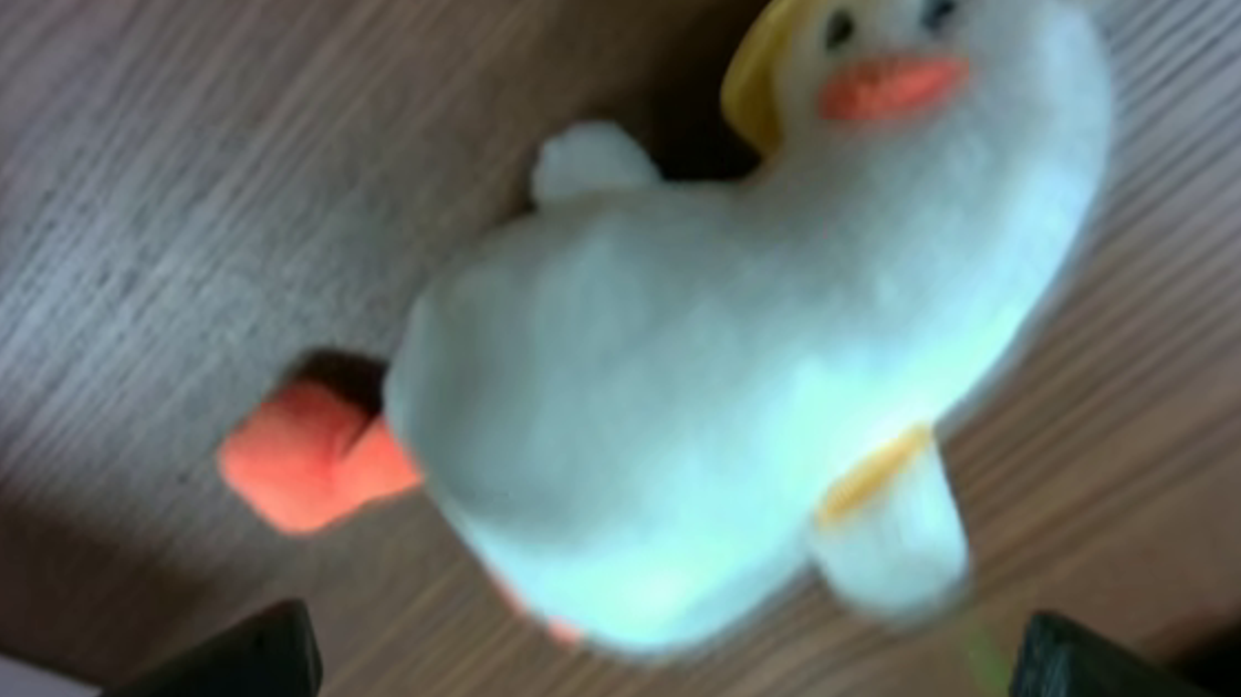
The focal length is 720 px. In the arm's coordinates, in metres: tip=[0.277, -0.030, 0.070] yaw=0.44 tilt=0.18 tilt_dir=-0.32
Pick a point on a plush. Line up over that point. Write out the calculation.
Plush: at (689, 363)
Where the gripper would land: (670, 587)
Gap right in the picture ≈ 0.003 m
Gap up in the picture ≈ 0.033 m
Picture right, in the arm's axes = (cos(yaw), sin(yaw)) = (cos(0.44), sin(0.44)) = (0.905, 0.426)
Picture up, in the arm's axes = (-sin(yaw), cos(yaw)) = (-0.426, 0.905)
Move = gap right · picture right + gap up · picture up = 0.003 · (0.905, 0.426) + 0.033 · (-0.426, 0.905) = (-0.011, 0.031) m
Goal = tip + move = (0.277, -0.030) + (-0.011, 0.031) = (0.266, 0.001) m
Distance to move = √((-0.011)² + 0.031²) = 0.033 m
Lined up before moving (within 0.02 m)? 0.033 ≥ 0.02, so no
